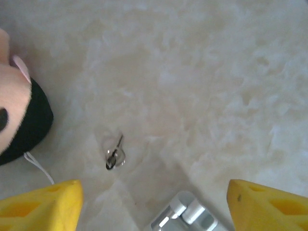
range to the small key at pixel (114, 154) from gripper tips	12.2 cm
